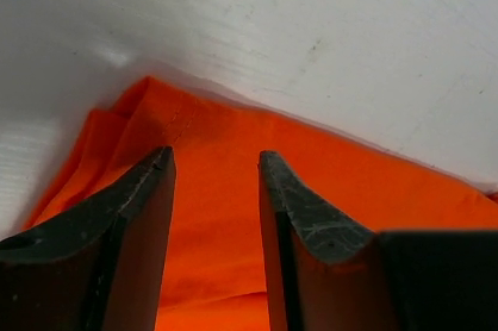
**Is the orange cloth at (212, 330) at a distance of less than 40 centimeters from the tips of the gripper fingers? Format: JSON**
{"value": true}

